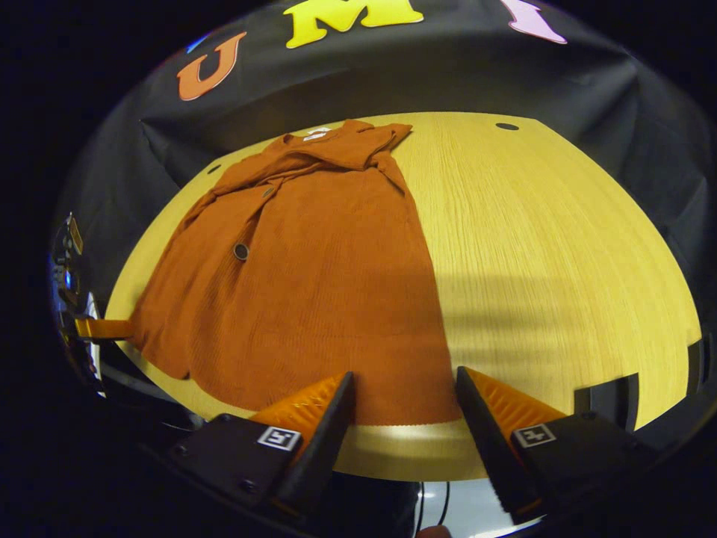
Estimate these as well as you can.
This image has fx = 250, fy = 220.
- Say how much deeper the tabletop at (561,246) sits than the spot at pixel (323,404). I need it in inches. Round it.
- About 2 inches
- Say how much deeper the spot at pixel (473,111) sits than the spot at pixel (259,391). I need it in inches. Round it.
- About 12 inches
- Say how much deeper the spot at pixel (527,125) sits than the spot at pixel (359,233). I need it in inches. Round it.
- About 5 inches
